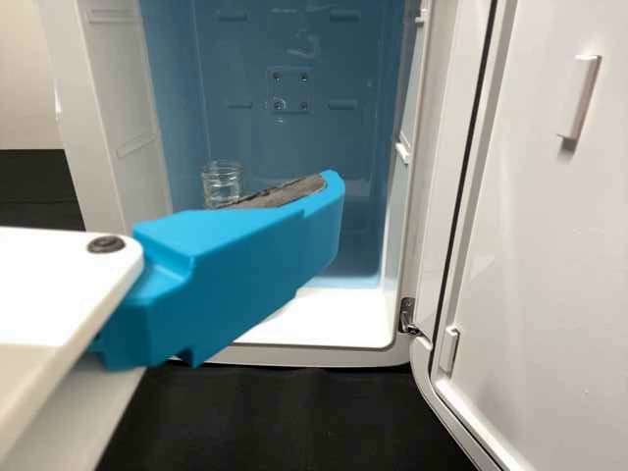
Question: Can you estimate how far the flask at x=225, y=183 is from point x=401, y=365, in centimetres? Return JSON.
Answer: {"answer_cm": 22.5}

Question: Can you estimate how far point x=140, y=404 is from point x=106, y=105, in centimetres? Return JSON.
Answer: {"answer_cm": 23.4}

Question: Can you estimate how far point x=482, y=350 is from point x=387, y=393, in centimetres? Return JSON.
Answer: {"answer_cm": 11.1}

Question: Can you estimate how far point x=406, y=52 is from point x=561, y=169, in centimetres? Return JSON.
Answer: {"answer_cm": 16.1}

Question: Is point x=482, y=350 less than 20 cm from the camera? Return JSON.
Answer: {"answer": false}

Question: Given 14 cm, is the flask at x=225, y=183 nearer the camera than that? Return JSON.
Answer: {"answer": false}

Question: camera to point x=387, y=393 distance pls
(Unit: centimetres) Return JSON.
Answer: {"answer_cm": 35.9}

